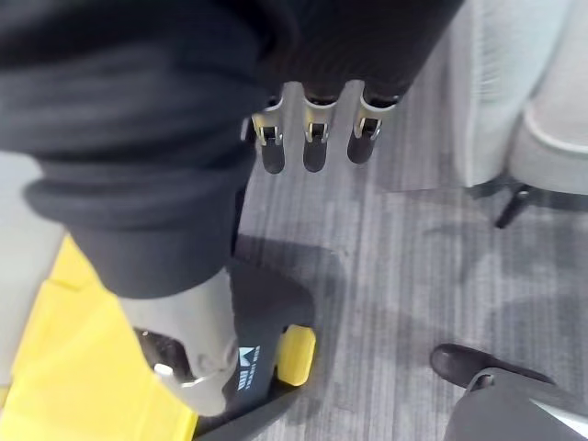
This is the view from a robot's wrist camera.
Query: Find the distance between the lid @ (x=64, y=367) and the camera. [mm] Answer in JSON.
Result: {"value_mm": 343}
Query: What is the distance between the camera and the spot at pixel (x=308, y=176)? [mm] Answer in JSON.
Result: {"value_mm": 806}
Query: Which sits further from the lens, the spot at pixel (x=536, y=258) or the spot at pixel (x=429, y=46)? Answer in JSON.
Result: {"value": "spot at pixel (x=536, y=258)"}
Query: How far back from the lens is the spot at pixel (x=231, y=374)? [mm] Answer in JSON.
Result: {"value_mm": 84}
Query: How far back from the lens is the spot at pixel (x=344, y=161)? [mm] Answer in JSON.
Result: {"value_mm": 768}
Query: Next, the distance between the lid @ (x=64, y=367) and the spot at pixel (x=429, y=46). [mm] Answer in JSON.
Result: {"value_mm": 470}
